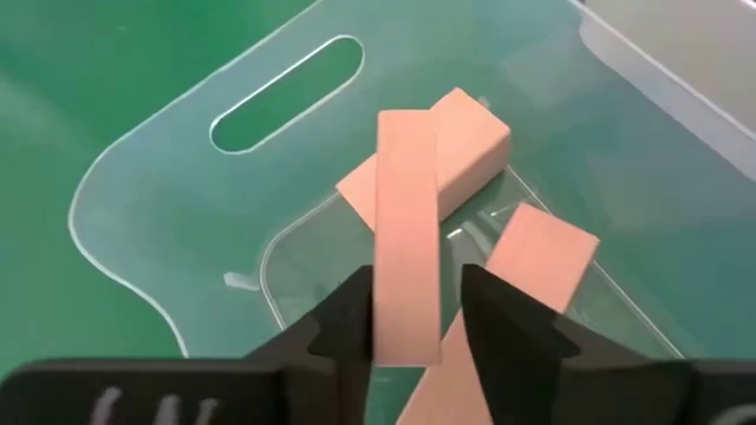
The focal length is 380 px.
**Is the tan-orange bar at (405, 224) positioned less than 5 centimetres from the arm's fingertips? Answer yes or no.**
Yes.

